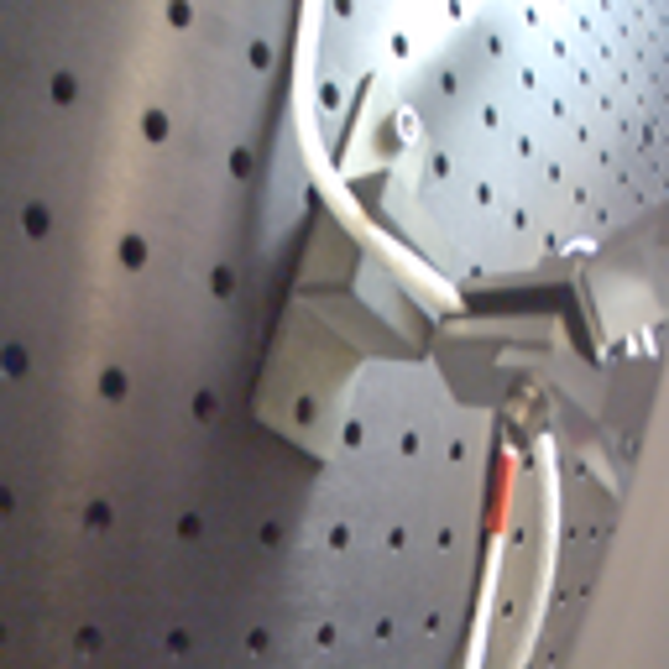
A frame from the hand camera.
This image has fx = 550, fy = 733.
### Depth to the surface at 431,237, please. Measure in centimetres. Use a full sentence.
The camera is separated from the surface at 431,237 by 14.9 cm.

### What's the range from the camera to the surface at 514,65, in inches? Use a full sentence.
From the lens, the surface at 514,65 is about 8.5 in away.

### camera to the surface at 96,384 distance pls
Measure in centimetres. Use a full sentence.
In camera coordinates, the surface at 96,384 has a depth of 12.2 cm.

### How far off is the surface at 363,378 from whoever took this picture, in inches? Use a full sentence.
The surface at 363,378 has a depth from the camera of 6.7 in.

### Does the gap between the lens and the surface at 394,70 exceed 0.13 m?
Yes

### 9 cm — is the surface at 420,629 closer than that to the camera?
No

